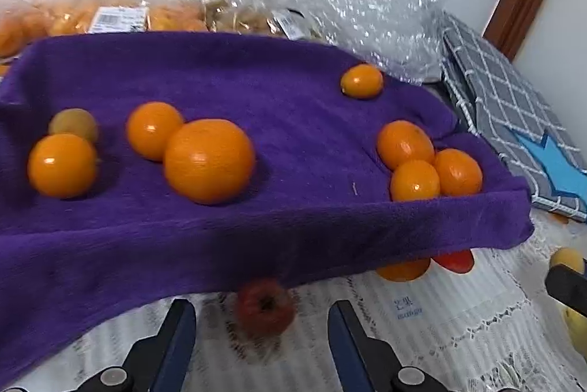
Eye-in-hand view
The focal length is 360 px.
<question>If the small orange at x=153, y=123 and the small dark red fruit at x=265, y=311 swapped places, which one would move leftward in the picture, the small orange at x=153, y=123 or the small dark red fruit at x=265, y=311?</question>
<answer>the small dark red fruit</answer>
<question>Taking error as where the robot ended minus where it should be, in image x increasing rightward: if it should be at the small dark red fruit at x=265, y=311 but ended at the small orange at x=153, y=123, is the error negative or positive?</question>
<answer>negative</answer>
